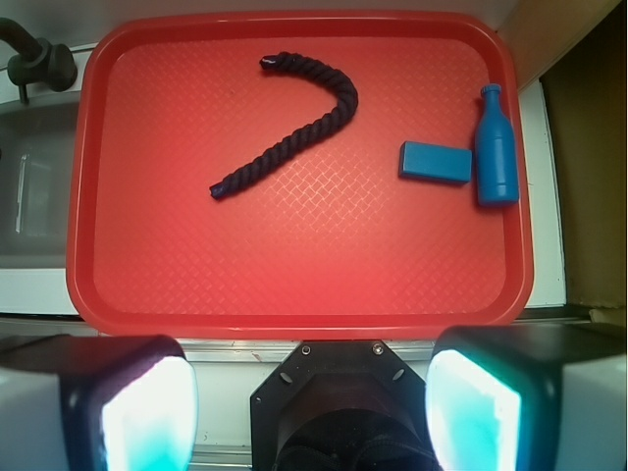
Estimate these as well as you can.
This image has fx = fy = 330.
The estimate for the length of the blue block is six centimetres.
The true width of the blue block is three centimetres.
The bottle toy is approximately three centimetres in width.
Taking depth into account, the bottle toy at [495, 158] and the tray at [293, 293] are twenty-one centimetres apart.
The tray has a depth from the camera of twenty-nine centimetres.
